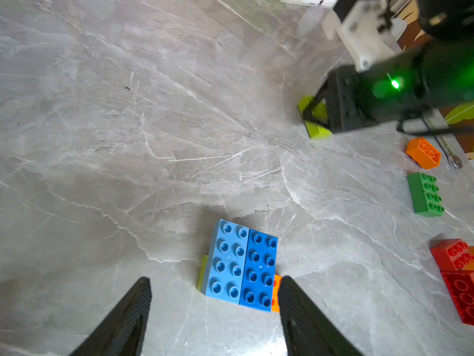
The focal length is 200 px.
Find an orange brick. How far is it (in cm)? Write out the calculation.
Location: (424, 153)
Edge pixels: (416, 162), (432, 144)
Span in the image = sqrt((432 - 416)**2 + (162 - 144)**2) = 24 px
True span ~ 4.1 cm
Distance from the camera = focal length * true span / span in the image = 200 * 4.1 / 24 = 34.2 cm
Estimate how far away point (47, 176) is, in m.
0.199
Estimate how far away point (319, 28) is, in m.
0.425
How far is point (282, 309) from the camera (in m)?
0.092
